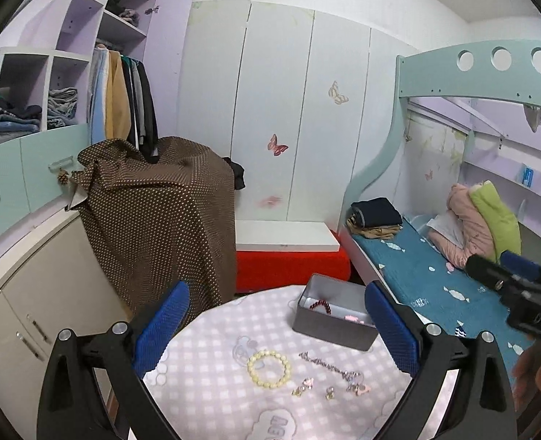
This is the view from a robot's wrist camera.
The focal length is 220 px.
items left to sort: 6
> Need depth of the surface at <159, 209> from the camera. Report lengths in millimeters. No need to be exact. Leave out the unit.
608
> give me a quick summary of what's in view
A bedroom with a few bracelets and small charms and a grey box on a patterned white surface, next to a chair draped in brown dotted cloth, with a bed and open clothes shelves behind.
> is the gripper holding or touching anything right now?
No, the gripper looks empty and isn't touching anything.
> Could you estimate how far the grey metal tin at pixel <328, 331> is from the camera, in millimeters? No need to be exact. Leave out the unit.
321
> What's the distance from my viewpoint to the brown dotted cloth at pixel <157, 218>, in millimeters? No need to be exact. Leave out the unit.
618
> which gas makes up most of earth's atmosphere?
Nitrogen
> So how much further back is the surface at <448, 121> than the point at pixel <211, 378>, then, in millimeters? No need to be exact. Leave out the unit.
953
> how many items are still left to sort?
There are 6 items left to sort.
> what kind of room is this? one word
Bedroom
